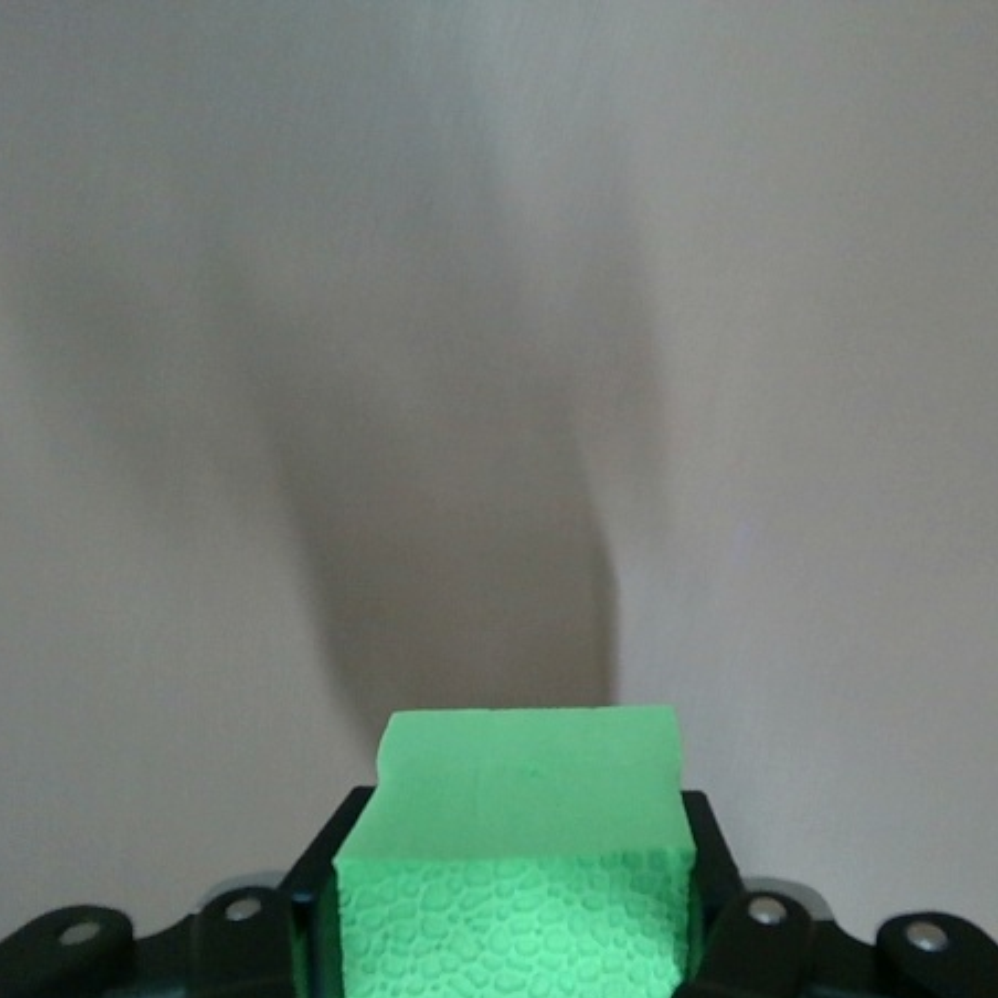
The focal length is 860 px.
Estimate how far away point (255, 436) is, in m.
0.20
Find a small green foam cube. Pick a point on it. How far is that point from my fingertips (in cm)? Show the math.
Where the fingertips would meet: pixel (527, 862), depth: about 16.4 cm
Small green foam cube: pixel (517, 855), depth: about 12.8 cm
Forward = object depth - fingertip depth = 12.8 - 16.4 = -3.6 cm
Right of the fingertips: about 0.1 cm
Down from the fingertips: about -1.5 cm
Total distance = sqrt(forward^2 + right^2 + down^2) = sqrt((-3.6)^2 + 0.1^2 + (-1.5)^2) = 3.9 cm
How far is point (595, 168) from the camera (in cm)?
19.4
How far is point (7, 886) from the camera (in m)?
0.22
